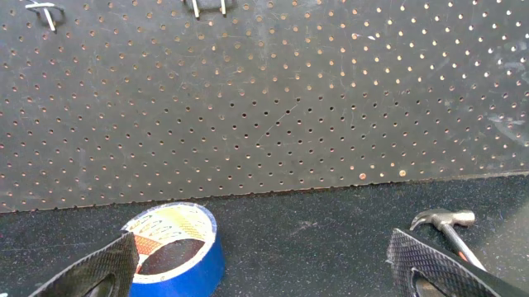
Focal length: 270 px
**Which side of the tape seen at x=178, y=221, left or right from the camera's view, can a gripper come in from sideways with no risk of bumping the hammer seen at x=438, y=217?
1) right
2) left**
2)

**Imagine arms parked at each side of the frame. Which arm, right or left, would need to stretch more to reach the tape seen at x=178, y=221?
1) right
2) left**
1)

